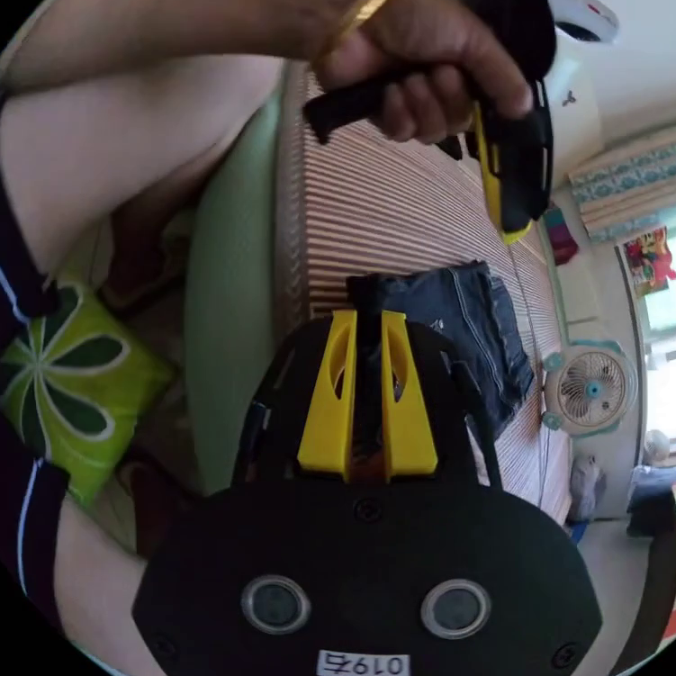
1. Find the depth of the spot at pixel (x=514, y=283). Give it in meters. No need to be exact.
About 0.60 meters.
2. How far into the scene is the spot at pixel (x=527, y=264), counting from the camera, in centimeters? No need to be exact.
About 77 centimeters.
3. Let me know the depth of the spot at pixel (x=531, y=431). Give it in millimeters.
About 560 millimeters.
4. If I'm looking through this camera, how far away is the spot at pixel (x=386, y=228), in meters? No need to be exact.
About 0.32 meters.
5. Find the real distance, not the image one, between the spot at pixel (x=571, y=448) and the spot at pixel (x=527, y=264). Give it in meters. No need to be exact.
About 1.21 meters.
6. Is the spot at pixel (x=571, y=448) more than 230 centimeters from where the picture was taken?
No.
